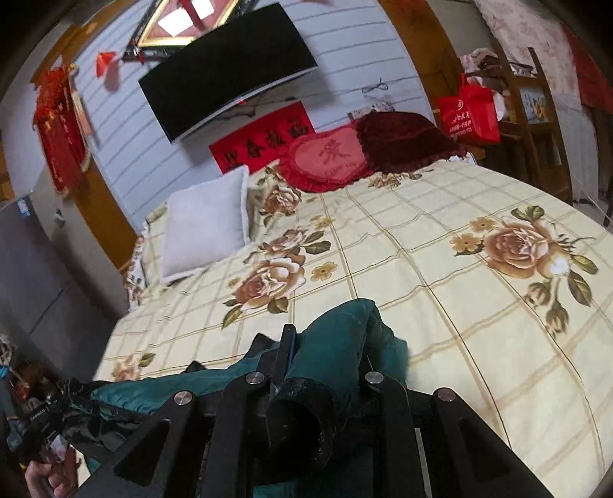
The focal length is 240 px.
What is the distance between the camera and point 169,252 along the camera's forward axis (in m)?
0.807

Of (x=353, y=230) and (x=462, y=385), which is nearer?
(x=462, y=385)

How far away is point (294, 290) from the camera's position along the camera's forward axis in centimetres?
45.3

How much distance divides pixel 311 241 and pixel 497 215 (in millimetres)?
439

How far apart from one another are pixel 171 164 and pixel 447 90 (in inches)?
59.71

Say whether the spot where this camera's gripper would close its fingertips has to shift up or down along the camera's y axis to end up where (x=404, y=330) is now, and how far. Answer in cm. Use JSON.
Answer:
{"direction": "down", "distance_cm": 3.8}

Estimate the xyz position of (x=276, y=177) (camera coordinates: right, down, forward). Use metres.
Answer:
(-0.143, -0.424, 1.011)

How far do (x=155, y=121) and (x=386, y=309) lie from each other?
50.88 inches

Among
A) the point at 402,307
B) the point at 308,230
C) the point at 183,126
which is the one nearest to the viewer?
the point at 402,307

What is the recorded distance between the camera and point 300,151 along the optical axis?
0.968 meters

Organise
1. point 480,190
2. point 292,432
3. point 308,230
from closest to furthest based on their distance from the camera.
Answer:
1. point 292,432
2. point 480,190
3. point 308,230

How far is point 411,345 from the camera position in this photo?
25.2cm

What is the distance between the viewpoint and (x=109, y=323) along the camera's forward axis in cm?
121.5

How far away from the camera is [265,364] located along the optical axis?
0.315 ft

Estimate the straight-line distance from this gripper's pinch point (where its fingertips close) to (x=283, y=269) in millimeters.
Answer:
418

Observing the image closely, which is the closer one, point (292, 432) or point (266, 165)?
point (292, 432)

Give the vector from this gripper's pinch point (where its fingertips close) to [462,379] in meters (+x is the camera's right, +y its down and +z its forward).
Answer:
(0.157, 0.075, 0.057)

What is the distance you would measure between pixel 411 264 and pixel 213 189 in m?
0.780

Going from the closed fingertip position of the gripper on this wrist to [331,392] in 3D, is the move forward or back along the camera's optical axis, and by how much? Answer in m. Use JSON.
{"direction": "back", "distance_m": 0.057}

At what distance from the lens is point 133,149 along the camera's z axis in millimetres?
876

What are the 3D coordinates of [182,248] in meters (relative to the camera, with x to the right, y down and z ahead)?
(-0.470, -0.084, 0.796)

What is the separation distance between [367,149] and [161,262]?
987 millimetres

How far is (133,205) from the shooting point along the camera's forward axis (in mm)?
1048

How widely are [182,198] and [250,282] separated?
0.584 meters

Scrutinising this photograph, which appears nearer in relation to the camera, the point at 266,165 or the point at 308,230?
the point at 308,230

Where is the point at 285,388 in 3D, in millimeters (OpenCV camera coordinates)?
(-8, 39, 72)

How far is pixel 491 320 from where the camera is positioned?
21.6cm
